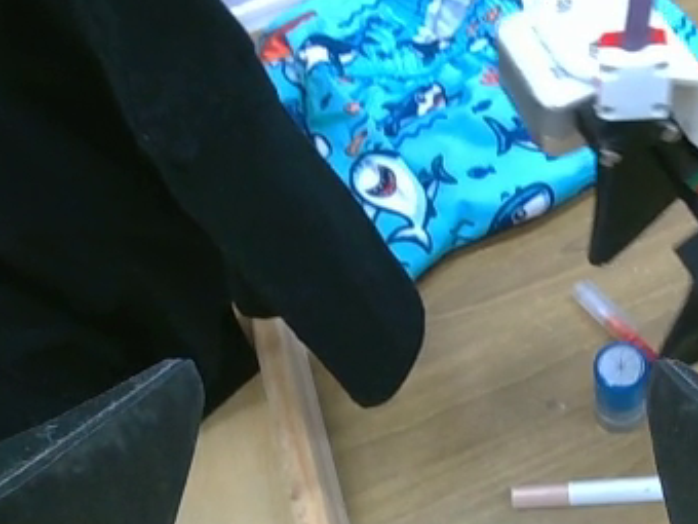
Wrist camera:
nearer to lens (the spot at <323, 148> / the spot at <1, 91>):
The spot at <1, 91>
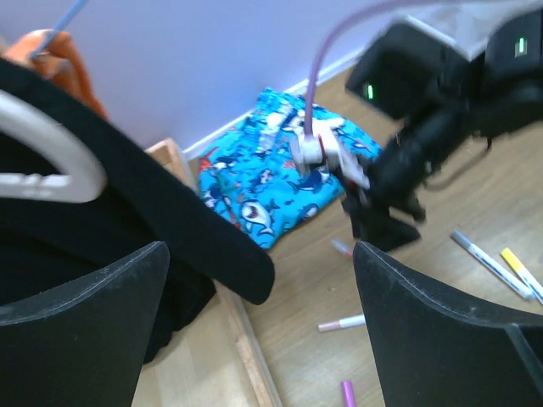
nearer to lens (the spot at <190, 47> / the spot at <299, 279>):
The spot at <299, 279>
